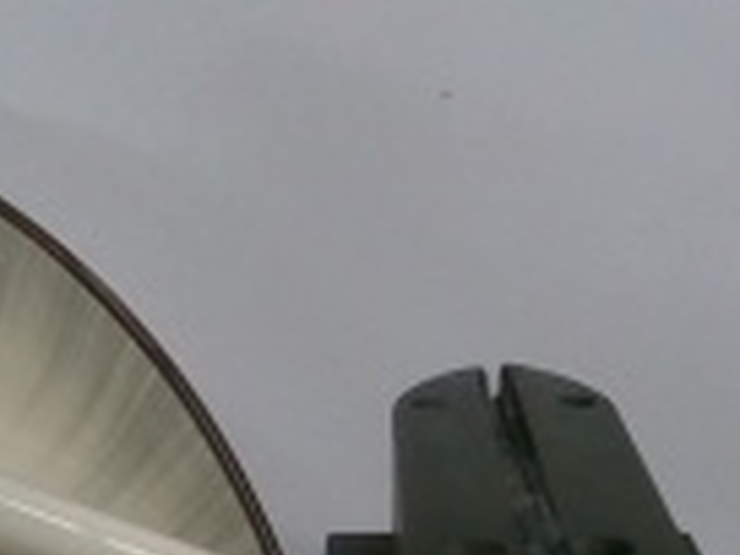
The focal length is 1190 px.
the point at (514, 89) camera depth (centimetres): 18.0
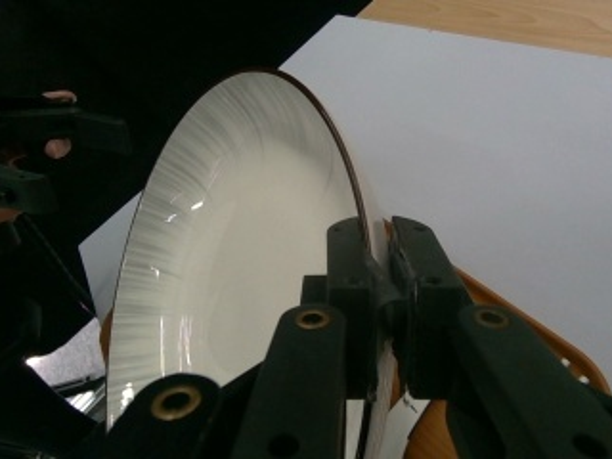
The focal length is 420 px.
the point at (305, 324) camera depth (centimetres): 6.8
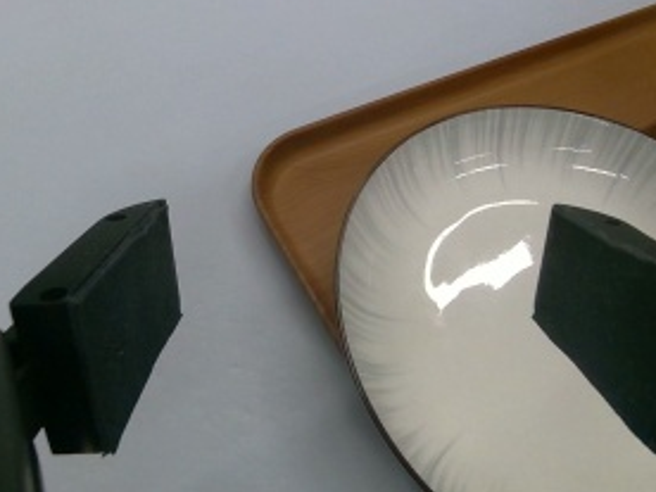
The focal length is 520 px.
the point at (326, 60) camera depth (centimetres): 27.7
